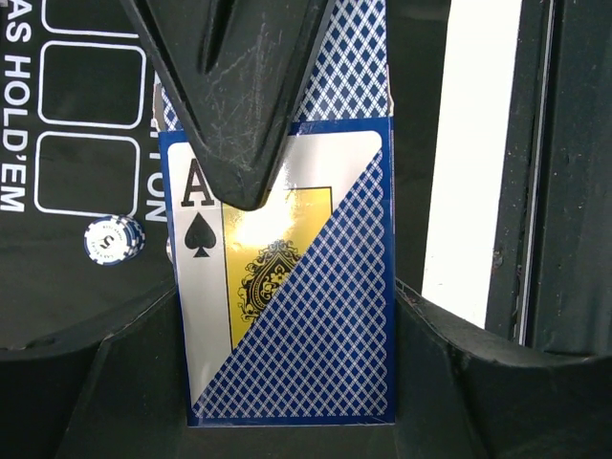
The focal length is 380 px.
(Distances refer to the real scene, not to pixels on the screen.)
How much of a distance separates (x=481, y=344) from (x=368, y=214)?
1.75 inches

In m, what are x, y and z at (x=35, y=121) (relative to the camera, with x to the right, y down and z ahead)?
(-0.237, -0.099, 0.329)

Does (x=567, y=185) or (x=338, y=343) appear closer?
(x=338, y=343)

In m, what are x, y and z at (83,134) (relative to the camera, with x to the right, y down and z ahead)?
(-0.194, -0.087, 0.327)

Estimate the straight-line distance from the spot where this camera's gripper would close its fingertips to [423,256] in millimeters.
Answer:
203

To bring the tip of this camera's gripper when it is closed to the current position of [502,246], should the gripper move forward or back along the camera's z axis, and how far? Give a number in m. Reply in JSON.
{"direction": "forward", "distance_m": 0.171}

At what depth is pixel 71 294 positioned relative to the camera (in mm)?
335

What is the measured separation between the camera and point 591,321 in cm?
31.7

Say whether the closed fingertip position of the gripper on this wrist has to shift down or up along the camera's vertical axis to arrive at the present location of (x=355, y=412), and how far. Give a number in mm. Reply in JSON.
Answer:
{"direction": "down", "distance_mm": 32}

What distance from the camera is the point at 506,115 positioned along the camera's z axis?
0.313m

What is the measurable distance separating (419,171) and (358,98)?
0.233 meters

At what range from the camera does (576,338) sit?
0.319 metres

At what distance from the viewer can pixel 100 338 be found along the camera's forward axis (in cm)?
7.9

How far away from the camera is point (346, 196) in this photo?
0.348 ft

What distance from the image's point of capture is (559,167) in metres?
0.315

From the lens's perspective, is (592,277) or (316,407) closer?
(316,407)

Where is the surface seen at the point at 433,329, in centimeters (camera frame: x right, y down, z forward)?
(2.9, 2.1, 8.3)

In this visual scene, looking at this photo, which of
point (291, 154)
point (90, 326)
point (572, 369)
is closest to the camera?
point (572, 369)

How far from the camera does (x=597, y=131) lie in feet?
1.017

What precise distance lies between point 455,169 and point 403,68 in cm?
9.6

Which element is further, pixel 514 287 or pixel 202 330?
pixel 514 287

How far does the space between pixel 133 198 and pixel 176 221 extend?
9.79 inches

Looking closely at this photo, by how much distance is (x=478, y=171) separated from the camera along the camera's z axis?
1.039ft

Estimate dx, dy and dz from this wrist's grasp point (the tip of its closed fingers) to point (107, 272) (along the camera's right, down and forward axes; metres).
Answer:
(-0.170, 0.017, 0.184)

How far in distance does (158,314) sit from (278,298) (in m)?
0.034

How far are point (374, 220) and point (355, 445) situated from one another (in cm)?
29.3

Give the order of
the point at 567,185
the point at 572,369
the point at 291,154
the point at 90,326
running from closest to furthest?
the point at 572,369, the point at 90,326, the point at 291,154, the point at 567,185
